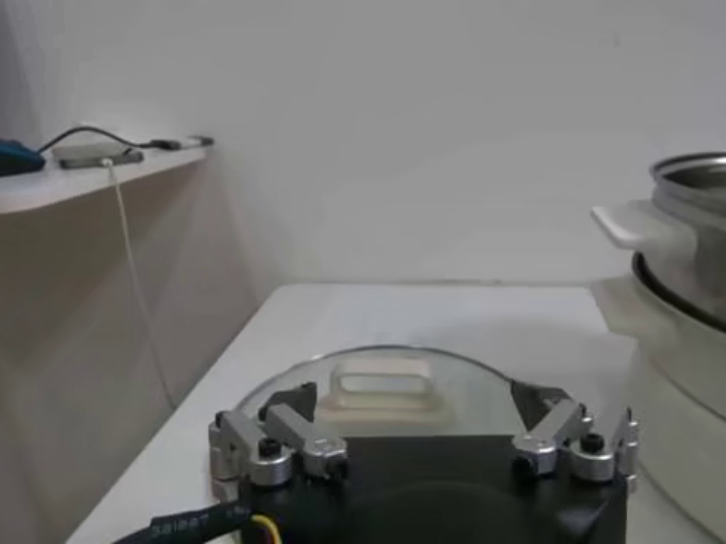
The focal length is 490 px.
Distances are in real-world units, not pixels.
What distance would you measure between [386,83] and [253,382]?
0.41m

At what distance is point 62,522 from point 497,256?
1044mm

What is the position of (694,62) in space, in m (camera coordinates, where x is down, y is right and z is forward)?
(-0.258, 0.408, 0.572)

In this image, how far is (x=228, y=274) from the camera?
0.78 metres

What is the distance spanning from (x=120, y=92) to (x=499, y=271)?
0.60 metres

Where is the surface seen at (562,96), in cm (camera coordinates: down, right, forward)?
(-22.5, 25.8, 61.1)

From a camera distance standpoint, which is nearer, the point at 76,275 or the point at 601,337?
the point at 601,337

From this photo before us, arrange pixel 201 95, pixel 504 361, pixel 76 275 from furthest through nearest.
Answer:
1. pixel 76 275
2. pixel 201 95
3. pixel 504 361

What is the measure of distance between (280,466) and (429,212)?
571 mm

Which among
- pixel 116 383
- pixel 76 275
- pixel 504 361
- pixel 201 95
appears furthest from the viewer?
pixel 116 383

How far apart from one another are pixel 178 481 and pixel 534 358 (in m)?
0.36

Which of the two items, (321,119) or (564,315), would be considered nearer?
(564,315)

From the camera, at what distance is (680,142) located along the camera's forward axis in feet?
1.99

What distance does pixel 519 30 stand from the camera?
593 mm

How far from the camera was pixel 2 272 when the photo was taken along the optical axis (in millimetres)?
832

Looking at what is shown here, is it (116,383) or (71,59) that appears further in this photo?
(116,383)

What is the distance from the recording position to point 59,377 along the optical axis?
0.90 metres

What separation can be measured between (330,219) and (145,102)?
30.7cm

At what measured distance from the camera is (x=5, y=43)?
2.315 ft

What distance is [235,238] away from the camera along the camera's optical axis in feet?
2.47

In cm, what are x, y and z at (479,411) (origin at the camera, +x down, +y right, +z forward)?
(12.7, 10.7, 43.6)

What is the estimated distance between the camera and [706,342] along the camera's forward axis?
269 mm

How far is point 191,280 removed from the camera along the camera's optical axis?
31.10 inches
